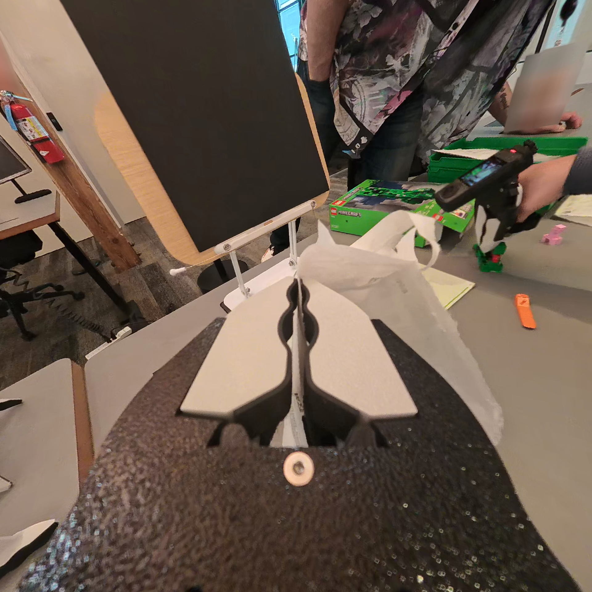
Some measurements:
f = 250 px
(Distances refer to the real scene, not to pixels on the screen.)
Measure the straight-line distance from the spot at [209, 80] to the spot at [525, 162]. 47 centimetres
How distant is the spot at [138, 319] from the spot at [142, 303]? 20 centimetres
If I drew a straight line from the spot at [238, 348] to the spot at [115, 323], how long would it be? 198 centimetres
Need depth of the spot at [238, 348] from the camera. 8 centimetres
